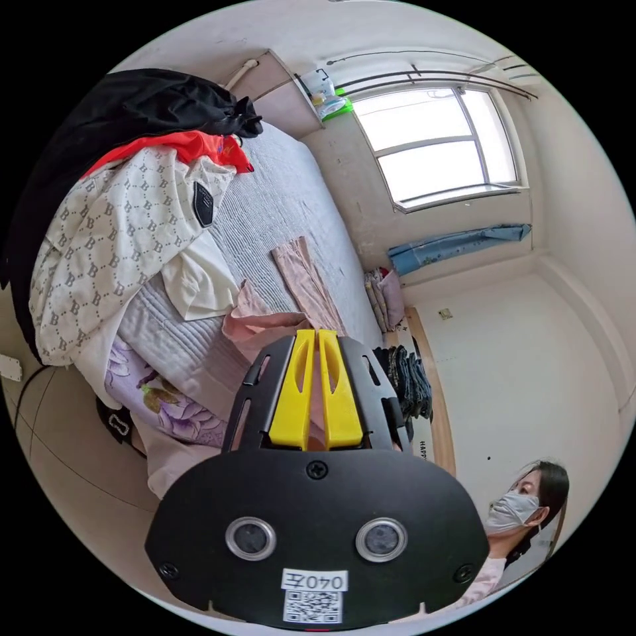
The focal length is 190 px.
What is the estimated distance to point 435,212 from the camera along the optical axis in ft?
5.416

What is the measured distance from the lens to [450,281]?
2.132 metres

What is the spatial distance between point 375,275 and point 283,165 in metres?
1.577

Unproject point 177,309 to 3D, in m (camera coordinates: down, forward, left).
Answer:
(-0.020, 0.199, 0.185)

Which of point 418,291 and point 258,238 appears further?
point 418,291

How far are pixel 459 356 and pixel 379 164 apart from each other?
221.7 centimetres

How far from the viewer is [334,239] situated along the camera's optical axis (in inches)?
48.57

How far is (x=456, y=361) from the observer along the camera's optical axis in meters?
1.645

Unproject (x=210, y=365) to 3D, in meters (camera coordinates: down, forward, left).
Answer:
(0.057, 0.232, 0.155)

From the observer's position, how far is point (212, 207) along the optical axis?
0.244 metres

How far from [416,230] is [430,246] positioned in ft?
0.811

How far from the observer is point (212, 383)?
231 mm

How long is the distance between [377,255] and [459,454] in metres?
2.254

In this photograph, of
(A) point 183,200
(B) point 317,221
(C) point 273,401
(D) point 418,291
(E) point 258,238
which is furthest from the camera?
(D) point 418,291

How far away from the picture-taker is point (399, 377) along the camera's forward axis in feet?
3.756

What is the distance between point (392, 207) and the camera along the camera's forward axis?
174.9 centimetres

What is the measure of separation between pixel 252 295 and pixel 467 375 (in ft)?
6.751

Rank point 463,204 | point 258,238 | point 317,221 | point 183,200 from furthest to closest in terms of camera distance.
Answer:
point 463,204, point 317,221, point 258,238, point 183,200

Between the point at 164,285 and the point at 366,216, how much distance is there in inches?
84.98

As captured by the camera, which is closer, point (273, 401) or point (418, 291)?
point (273, 401)

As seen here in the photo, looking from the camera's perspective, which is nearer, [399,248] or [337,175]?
[337,175]

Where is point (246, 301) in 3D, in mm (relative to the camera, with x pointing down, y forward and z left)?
(-39, 302, 126)

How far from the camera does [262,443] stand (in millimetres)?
58
